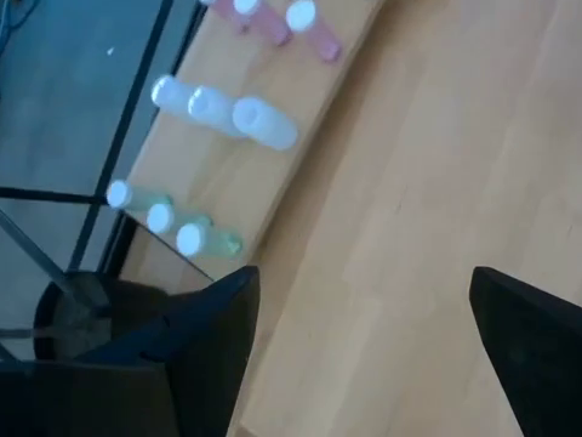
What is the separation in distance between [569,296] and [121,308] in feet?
1.327

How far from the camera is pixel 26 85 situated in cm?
238.9

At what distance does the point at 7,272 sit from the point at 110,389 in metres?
2.613

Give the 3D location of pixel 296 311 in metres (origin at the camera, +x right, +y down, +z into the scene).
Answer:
(0.006, 0.095, 0.402)

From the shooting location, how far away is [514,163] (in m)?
0.321

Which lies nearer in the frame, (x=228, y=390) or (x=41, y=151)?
(x=228, y=390)

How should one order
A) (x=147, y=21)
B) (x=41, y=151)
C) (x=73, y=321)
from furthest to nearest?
(x=41, y=151)
(x=147, y=21)
(x=73, y=321)

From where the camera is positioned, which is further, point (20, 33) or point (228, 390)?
point (20, 33)

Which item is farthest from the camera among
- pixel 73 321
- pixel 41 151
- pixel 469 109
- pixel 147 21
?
pixel 41 151

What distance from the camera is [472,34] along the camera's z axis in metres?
0.355

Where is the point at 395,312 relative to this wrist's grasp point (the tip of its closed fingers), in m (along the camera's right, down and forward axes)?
(0.076, 0.067, 0.246)

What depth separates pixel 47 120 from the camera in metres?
2.233

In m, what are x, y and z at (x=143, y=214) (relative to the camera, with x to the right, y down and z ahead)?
(-0.156, -0.004, 0.434)

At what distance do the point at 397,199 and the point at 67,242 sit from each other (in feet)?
6.602

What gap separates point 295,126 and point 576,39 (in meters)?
0.256

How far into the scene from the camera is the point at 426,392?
331 millimetres

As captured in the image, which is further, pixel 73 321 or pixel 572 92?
pixel 73 321

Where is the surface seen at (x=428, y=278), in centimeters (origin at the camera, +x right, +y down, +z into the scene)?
(12.4, 5.4, 34.3)

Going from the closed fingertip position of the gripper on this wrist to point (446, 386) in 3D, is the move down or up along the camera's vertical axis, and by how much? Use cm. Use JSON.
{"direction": "down", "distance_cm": 12.4}

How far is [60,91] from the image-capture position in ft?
7.284

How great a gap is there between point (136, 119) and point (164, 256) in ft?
5.241

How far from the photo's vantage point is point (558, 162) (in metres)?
0.305

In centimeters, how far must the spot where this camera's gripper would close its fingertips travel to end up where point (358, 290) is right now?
27.4

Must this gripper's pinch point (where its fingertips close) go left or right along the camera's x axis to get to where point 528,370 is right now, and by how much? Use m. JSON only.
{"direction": "right", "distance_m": 0.028}

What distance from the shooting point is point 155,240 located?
508mm

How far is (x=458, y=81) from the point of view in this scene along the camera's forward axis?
35.4 cm

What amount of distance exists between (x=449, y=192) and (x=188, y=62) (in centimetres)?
32.1
